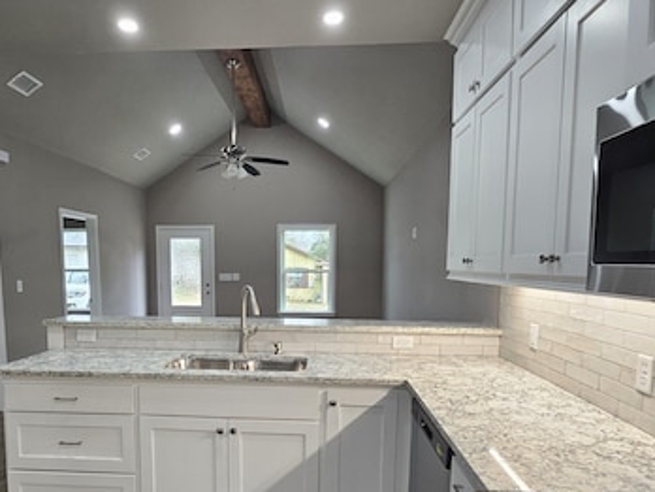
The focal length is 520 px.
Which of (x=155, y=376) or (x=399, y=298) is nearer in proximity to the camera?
(x=155, y=376)

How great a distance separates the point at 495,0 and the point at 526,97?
55 centimetres

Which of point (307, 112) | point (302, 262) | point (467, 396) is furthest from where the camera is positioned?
point (302, 262)

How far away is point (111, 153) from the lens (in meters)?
6.38

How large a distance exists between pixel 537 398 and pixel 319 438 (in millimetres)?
902

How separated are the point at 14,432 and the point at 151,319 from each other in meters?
0.98

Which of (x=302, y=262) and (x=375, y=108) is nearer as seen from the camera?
(x=375, y=108)

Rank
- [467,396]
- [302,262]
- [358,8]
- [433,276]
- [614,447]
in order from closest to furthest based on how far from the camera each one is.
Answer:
[614,447] → [467,396] → [358,8] → [433,276] → [302,262]

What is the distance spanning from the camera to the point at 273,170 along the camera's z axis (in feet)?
27.2

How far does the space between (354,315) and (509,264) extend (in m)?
6.44

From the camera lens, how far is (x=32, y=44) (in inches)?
109

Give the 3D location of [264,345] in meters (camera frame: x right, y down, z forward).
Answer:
(-0.36, 0.57, 2.83)

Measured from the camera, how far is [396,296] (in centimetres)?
643

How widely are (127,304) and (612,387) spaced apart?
699 centimetres

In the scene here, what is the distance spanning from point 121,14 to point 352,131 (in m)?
3.92

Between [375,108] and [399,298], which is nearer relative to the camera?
[375,108]

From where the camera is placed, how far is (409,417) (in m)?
2.15

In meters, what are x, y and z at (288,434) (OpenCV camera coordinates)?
(-0.18, 0.84, 2.20)

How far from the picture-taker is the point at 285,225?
27.3 feet

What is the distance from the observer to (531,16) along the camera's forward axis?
1.82 metres

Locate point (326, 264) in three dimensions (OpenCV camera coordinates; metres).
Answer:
(-0.05, 0.35, 8.30)

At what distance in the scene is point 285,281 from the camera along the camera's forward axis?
8336 millimetres

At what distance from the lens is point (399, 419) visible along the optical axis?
7.16 feet
